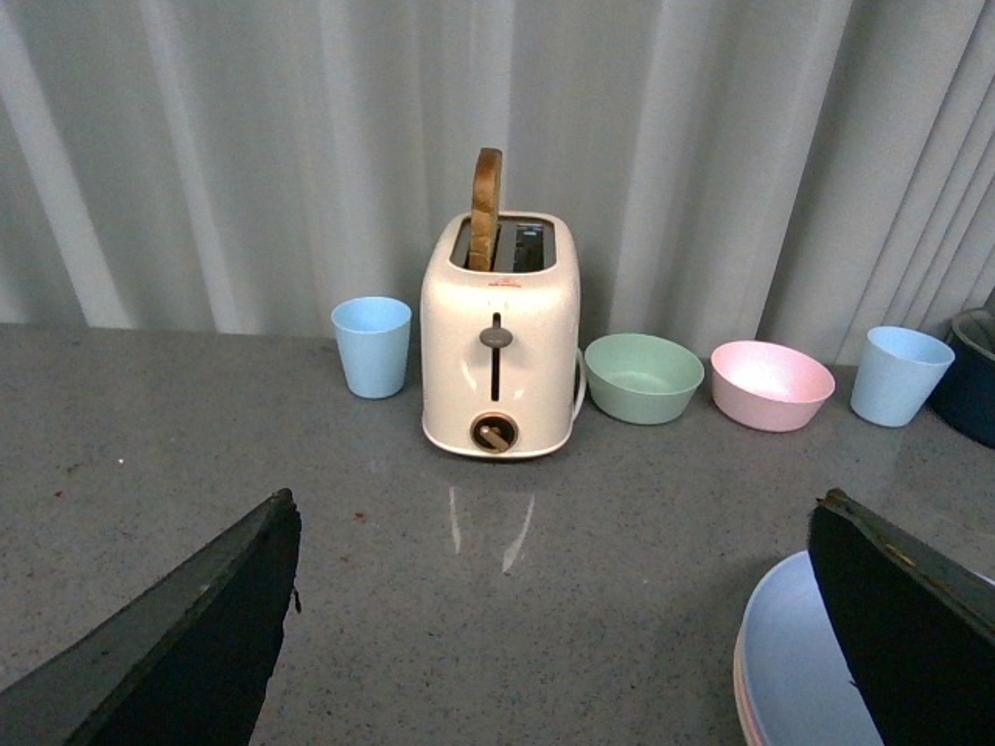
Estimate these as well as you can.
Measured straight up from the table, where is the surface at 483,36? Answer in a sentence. The surface at 483,36 is 33.4 cm above the table.
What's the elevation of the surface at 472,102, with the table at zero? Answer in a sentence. Measured up from the table, the surface at 472,102 is at 27.5 cm.
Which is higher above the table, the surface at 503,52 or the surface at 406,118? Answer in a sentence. Of the surface at 503,52 and the surface at 406,118, the surface at 503,52 is higher.
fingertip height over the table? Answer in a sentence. The tool tip's height over the table is 28.1 cm.
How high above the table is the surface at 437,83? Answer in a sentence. Relative to the table, the height of the surface at 437,83 is 29.0 cm.
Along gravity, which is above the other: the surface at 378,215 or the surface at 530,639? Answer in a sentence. Of the surface at 378,215 and the surface at 530,639, the surface at 378,215 is higher.
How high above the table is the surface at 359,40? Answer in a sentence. Measured up from the table, the surface at 359,40 is at 32.8 cm.
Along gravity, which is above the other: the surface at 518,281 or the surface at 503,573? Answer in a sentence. The one that's higher is the surface at 518,281.
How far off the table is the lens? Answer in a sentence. The camera is 35.2 cm above the table.
